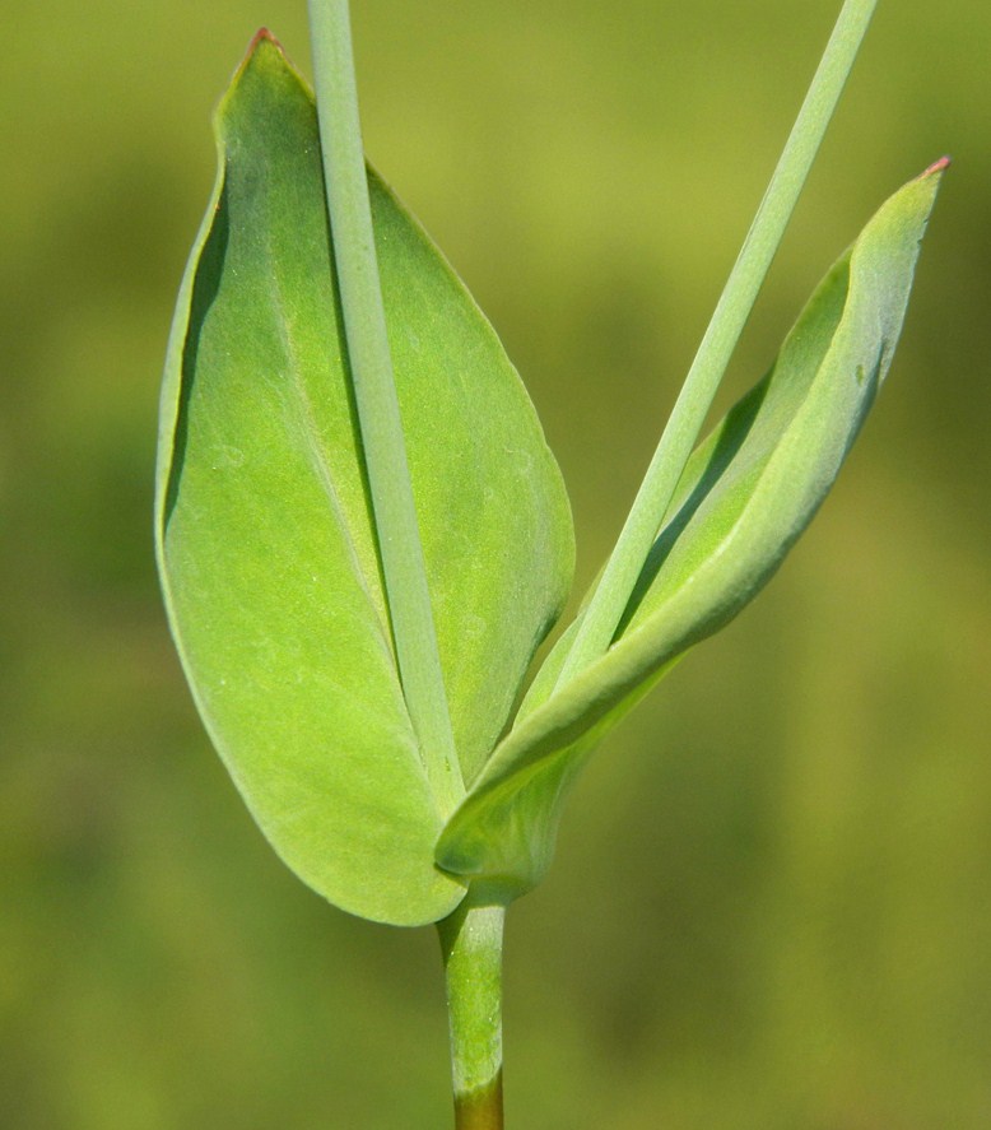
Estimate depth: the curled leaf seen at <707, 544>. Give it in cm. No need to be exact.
9 centimetres
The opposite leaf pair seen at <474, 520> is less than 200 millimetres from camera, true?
Yes
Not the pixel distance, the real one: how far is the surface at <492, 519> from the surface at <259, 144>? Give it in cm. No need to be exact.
2 centimetres
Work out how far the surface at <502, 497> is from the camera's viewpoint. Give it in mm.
99 millimetres
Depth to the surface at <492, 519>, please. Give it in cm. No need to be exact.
10 centimetres
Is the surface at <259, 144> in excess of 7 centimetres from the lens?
Yes
